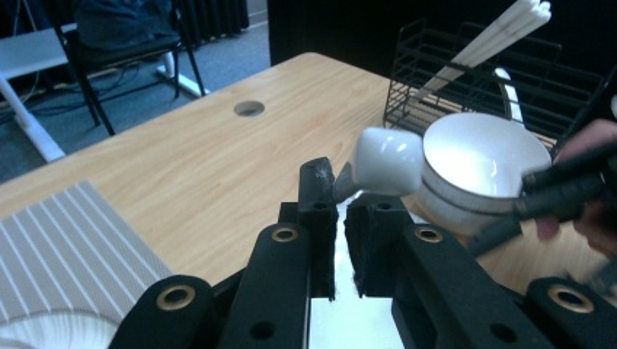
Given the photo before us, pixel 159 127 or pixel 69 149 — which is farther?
pixel 69 149

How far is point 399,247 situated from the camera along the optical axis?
74mm

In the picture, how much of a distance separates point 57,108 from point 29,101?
0.177 m

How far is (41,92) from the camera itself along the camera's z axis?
1670 millimetres

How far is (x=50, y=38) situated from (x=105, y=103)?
36.9 centimetres

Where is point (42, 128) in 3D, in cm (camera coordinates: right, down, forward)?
(-124.0, -21.7, 146.3)

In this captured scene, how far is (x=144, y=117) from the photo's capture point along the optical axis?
1.585 m

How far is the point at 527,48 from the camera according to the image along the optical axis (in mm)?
1035

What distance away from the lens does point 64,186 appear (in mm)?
375

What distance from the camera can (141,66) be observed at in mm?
2005

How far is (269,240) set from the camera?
0.071m

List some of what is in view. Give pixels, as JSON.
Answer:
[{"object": "white ceramic spoon", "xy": [384, 160]}]

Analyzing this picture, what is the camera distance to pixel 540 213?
0.680ft

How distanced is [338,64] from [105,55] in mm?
949

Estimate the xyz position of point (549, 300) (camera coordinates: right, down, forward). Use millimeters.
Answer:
(42, 22, 54)

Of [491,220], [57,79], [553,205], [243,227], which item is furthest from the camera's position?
[57,79]

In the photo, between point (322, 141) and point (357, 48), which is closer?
point (322, 141)

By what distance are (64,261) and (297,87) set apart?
41.6 cm
